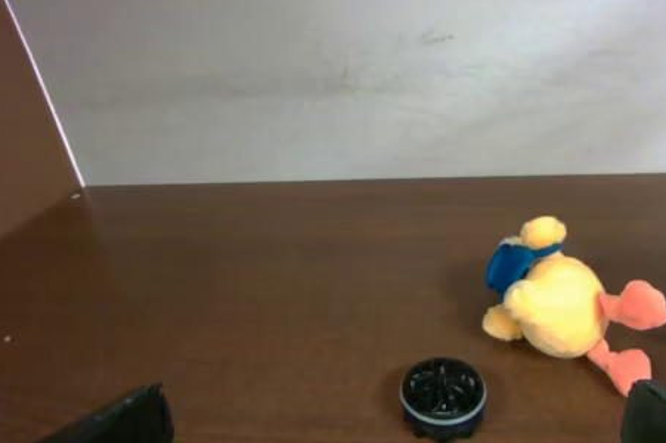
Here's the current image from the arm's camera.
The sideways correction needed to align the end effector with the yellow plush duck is 10.0cm to the right.
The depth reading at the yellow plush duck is 30.5cm.
